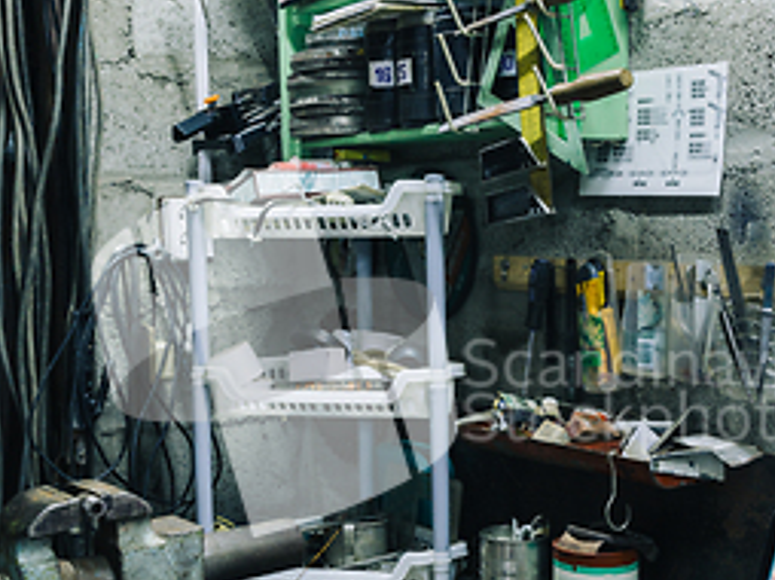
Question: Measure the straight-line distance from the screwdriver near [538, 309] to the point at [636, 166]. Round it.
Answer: Roughly 19 centimeters.

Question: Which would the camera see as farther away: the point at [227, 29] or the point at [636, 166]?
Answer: The point at [227, 29].

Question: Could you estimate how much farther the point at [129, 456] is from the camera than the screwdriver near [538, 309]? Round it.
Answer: Roughly 24 centimeters.

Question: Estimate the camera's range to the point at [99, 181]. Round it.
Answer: Roughly 175 centimeters.

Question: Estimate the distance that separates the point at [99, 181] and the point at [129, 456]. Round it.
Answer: Roughly 35 centimeters.

